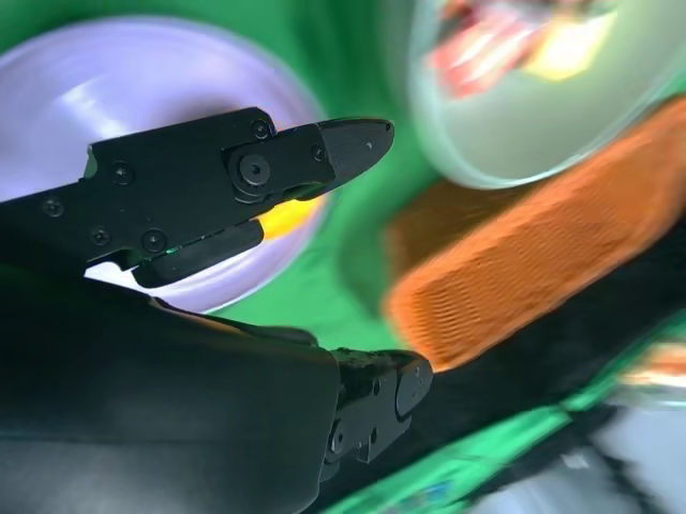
**Pixel (573, 157) — depth? I need it in cm. Return JSON.**
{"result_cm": 24.3}

**Could you figure out which of pixel (516, 364) and pixel (657, 32) is farther away? Return JSON.**
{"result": "pixel (516, 364)"}

**whats closer to the camera pixel (351, 332) or pixel (646, 448)
Return JSON.**
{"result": "pixel (351, 332)"}

**Is it pixel (367, 216) or pixel (452, 138) that's closer to the camera? Return JSON.**
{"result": "pixel (452, 138)"}

**what is distance between pixel (646, 448) and pixel (573, 157)
I need it in cm. Return JSON.**
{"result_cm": 156.5}

